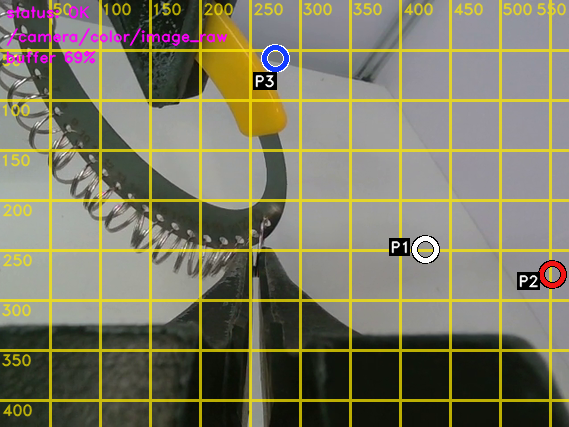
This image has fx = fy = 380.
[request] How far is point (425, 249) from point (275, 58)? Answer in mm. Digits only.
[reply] 462
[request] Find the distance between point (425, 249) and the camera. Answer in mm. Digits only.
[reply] 559
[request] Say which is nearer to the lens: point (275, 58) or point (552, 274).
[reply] point (552, 274)
